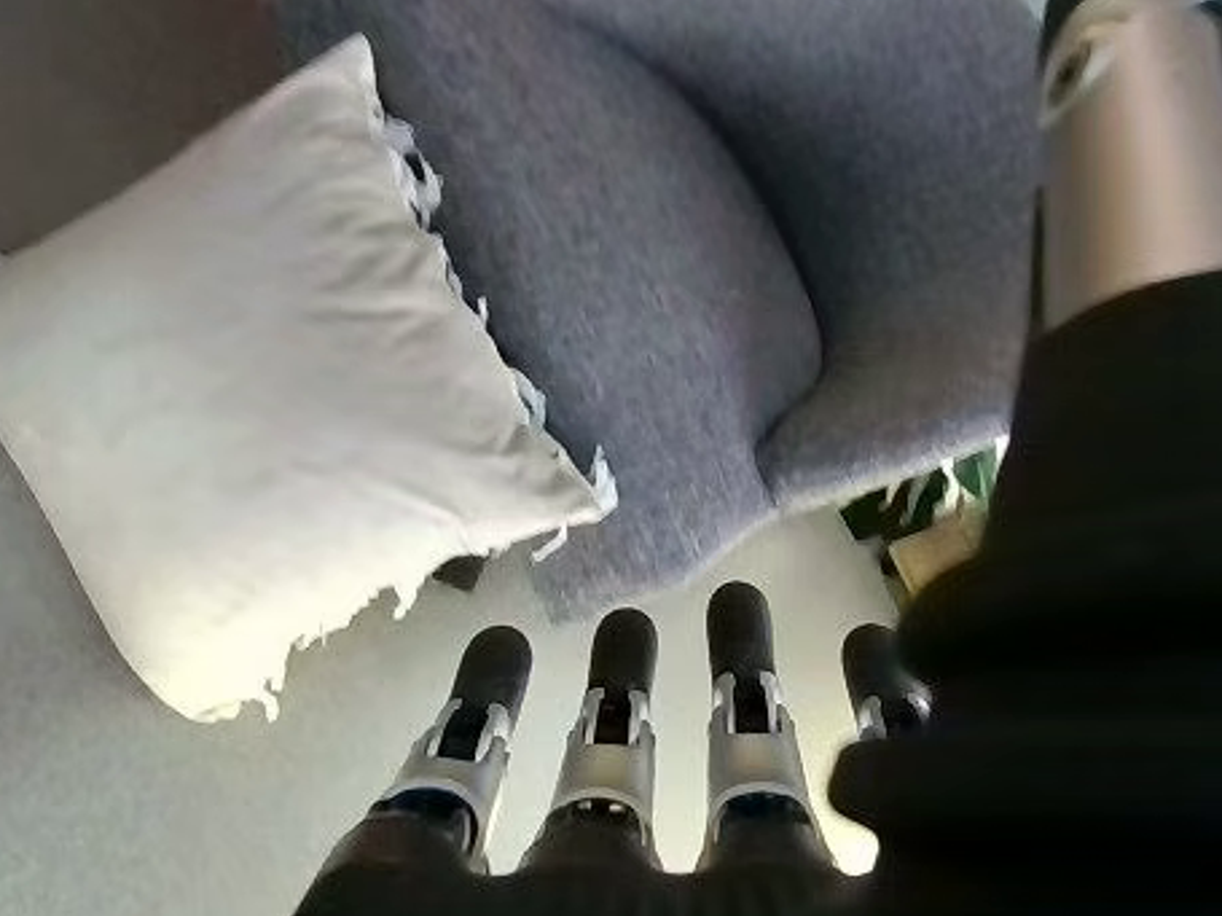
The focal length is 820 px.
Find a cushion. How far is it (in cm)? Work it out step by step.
Pixel: (240, 385)
Edges: (145, 180), (382, 586)
Apparent span = √((382 − 145)² + (586 − 180)²) = 470 px
Real span ≈ 31.9 cm
Depth = focal length × real span ÷ apparent span = 820 × 31.9 ÷ 470 = 55.7 cm
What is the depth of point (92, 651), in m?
0.591
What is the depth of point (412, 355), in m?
0.533
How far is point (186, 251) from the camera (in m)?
0.530
